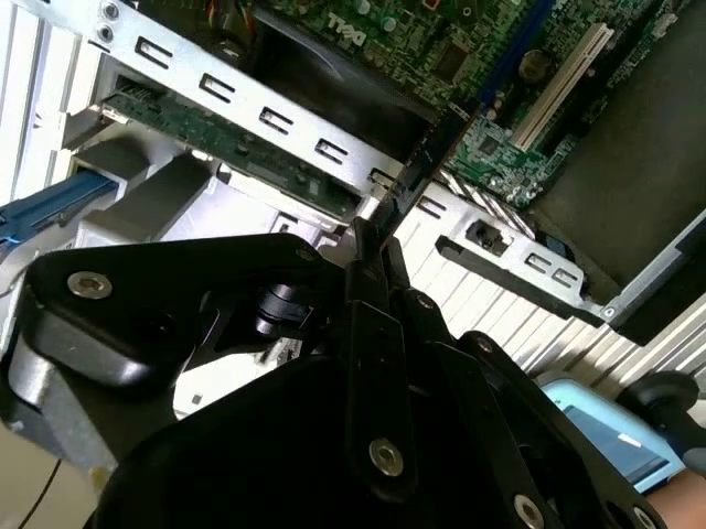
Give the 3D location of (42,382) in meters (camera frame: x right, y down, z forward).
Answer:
(-0.049, 0.019, 0.069)

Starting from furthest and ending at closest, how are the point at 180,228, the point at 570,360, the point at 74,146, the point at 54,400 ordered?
the point at 570,360, the point at 180,228, the point at 74,146, the point at 54,400

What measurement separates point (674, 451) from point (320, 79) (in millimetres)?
482

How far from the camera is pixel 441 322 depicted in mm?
118

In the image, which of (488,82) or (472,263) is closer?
(472,263)

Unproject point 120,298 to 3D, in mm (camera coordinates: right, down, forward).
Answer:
(-38, 6, 72)

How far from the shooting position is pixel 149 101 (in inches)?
10.11

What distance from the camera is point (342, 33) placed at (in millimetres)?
280

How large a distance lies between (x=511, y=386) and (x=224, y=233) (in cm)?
29.1

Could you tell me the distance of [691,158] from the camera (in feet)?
0.74

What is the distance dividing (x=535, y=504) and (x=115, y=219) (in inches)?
8.37

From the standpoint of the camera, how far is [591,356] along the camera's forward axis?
426 mm

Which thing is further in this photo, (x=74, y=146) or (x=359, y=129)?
(x=74, y=146)

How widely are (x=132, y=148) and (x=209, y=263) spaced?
0.909 ft

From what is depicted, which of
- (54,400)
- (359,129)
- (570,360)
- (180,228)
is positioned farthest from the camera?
(570,360)

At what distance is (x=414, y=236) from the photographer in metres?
0.36

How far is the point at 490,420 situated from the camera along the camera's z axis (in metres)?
0.08

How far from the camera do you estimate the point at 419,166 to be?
0.461 ft

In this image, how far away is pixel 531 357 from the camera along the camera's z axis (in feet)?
1.39

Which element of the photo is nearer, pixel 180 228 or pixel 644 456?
pixel 180 228

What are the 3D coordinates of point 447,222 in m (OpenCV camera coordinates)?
(0.038, -0.016, 0.173)

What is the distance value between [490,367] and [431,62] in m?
0.24
